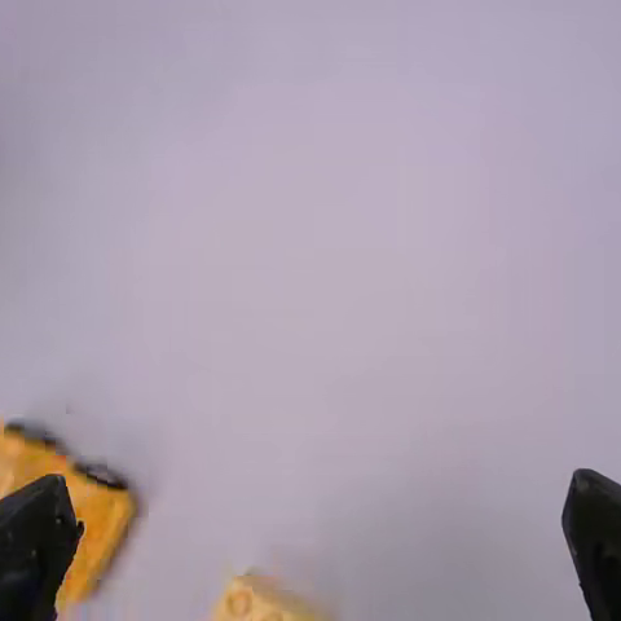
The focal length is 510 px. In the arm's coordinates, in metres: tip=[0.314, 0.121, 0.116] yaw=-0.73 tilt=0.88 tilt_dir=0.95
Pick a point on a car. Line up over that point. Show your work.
Car: at (17, 452)
Spot straight below the gripper: (368, 524)
Offset right in the picture ≈ -0.155 m
Offset up in the picture ≈ 0.031 m
Picture right, in the arm's axes = (cos(yaw), sin(yaw)) = (cos(-0.73), sin(-0.73)) = (0.745, -0.667)
Picture up, in the arm's axes = (-sin(yaw), cos(yaw)) = (0.667, 0.745)
Move = offset right * picture right + offset up * picture up = -0.155 * (0.745, -0.667) + 0.031 * (0.667, 0.745) = (-0.095, 0.126) m
Goal = tip + move = (0.314, 0.121) + (-0.095, 0.126) = (0.219, 0.247) m
Length of the move = sqrt((-0.095)^2 + 0.126^2) = 0.158 m
Lined up before moving (within 0.02 m)? 0.158 >= 0.02, so no
